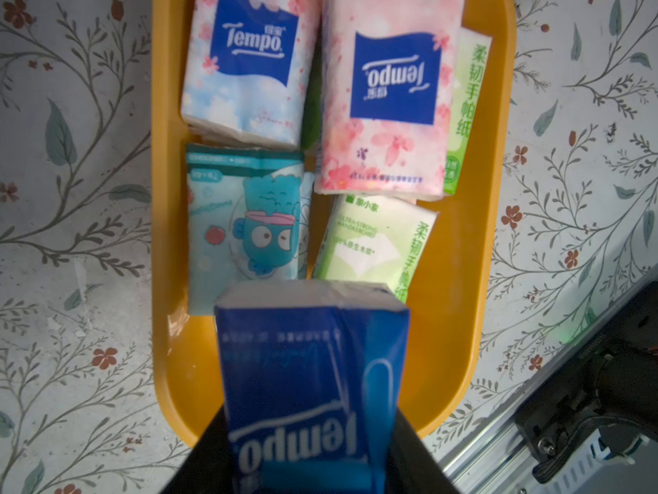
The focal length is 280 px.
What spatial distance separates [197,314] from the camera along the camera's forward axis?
123mm

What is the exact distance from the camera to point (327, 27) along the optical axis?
103mm

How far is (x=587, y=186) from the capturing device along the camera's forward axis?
26.2 cm

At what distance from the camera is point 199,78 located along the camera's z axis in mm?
106

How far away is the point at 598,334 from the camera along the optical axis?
0.29 metres

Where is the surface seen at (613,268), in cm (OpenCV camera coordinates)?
(26.3, 1.8, 28.4)

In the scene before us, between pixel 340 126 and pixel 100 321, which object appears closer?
pixel 340 126

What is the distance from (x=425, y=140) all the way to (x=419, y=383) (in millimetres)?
128

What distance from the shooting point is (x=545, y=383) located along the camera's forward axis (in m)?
0.27

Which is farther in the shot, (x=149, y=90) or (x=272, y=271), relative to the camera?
(x=149, y=90)

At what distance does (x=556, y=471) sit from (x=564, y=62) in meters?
0.33

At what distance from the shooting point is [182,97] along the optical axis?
0.351 feet

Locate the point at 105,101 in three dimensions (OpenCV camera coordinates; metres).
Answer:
(-0.127, -0.077, 0.145)

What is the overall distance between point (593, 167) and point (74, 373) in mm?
419

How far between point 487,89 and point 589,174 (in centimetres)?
18.6

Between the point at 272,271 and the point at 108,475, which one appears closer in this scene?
the point at 272,271

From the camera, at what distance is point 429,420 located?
0.16 metres
